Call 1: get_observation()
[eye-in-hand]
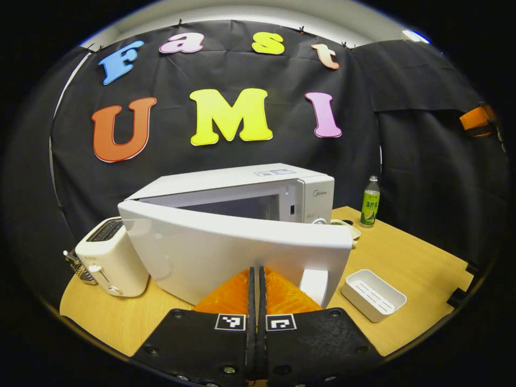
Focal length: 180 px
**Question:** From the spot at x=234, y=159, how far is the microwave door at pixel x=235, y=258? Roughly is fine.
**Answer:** 24 inches.

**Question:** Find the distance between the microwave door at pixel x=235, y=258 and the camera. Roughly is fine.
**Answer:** 6 inches.

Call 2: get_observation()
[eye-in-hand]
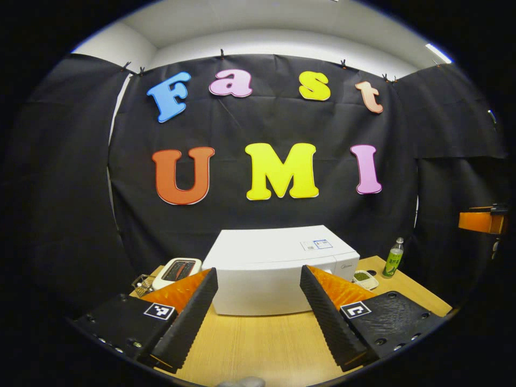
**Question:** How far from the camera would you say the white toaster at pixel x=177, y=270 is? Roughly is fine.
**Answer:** 17 inches.

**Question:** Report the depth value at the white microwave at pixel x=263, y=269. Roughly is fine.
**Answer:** 13 inches.

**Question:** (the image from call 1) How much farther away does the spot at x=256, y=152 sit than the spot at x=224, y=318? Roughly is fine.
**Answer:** 26 inches.

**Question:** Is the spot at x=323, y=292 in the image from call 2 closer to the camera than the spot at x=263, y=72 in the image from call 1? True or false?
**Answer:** True.

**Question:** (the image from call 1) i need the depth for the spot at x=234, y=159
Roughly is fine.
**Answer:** 28 inches.

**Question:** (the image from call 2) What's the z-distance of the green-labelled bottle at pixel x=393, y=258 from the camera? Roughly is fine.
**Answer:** 18 inches.

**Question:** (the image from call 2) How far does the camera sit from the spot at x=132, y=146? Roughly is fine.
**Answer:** 26 inches.

